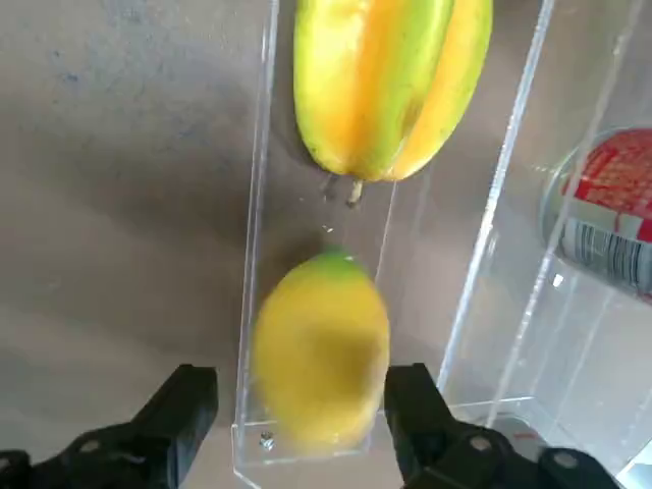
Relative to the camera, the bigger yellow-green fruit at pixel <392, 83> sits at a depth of 12.4 cm.
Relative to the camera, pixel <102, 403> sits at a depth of 20.6 cm.
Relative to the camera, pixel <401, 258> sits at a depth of 22.4 cm.
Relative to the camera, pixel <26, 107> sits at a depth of 15.1 cm.
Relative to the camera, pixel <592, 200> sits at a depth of 12.0 cm.
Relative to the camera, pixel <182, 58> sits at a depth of 15.9 cm.
